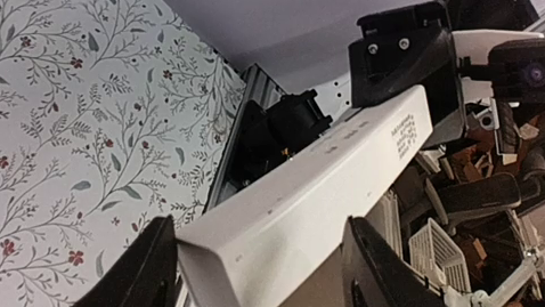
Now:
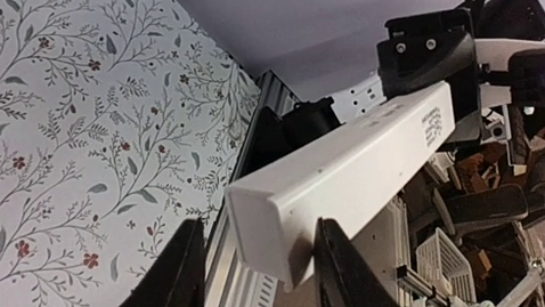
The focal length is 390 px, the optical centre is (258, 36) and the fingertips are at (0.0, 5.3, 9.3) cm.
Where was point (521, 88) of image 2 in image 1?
[503, 84]
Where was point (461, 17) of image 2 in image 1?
[436, 11]
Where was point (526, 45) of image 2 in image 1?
[508, 36]
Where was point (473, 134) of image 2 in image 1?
[455, 134]
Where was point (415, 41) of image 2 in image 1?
[388, 41]
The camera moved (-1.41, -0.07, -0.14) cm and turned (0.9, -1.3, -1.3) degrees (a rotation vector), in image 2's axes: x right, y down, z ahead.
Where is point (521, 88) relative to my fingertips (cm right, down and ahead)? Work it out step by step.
Match in image 1: (503, 84)
Lens distortion: too large to triangulate
Depth ≈ 20.9 cm
Right of the camera ≈ 16.8 cm
Down from the camera ≈ 3.3 cm
From the fingertips = (right, down, depth) - fingertips = (16.8, 3.3, 20.9) - (0.0, 5.3, 9.3) = (16.8, -2.0, 11.6) cm
Is that point where the fingertips would close? no
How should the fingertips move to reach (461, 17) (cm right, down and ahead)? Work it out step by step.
Match in image 1: (436, 11)
Lens distortion: too large to triangulate
Depth ≈ 24.4 cm
Right of the camera ≈ 14.0 cm
Down from the camera ≈ -1.3 cm
From the fingertips = (right, down, depth) - fingertips = (14.0, -1.3, 24.4) - (0.0, 5.3, 9.3) = (14.0, -6.6, 15.1) cm
Is that point where the fingertips would close? no
